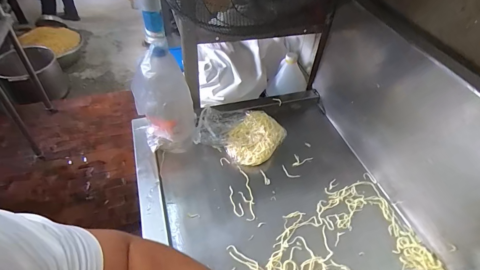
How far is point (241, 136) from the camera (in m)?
0.792
